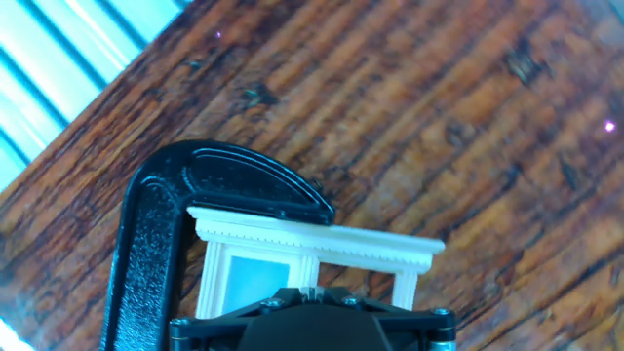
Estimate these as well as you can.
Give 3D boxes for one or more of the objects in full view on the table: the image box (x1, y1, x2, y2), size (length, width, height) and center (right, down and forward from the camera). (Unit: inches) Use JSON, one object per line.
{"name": "white miniature window frame", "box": [187, 207, 445, 319], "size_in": [6.1, 2.8, 0.9], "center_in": [0.0, 2.5, 11.3]}

